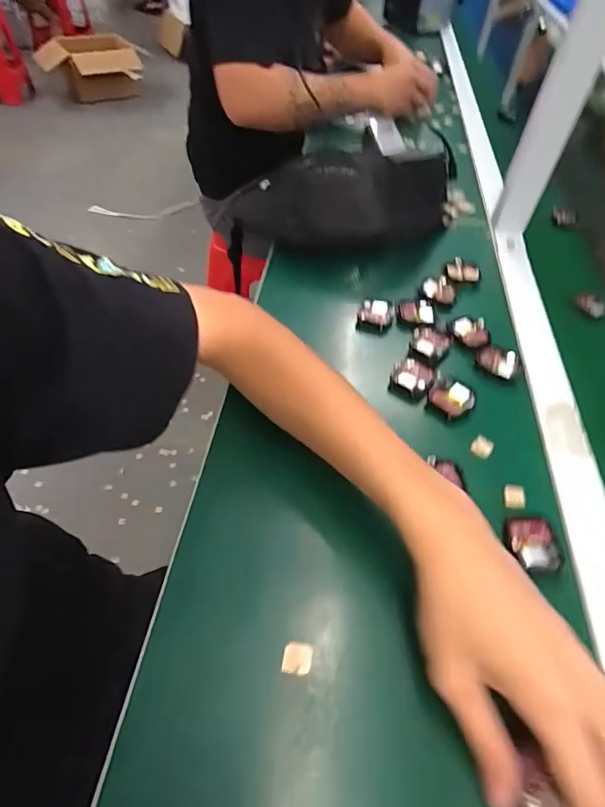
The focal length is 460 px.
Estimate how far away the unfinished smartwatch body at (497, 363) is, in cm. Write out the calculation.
Endpoints: (476, 353), (519, 370)
Actual size ≈ 4.8 cm
Apparent size = √((519 − 476)² + (370 − 353)²) = 46 px
Distance = focal length × actual size / apparent size = 460 × 4.8 / 46 = 48.0 cm
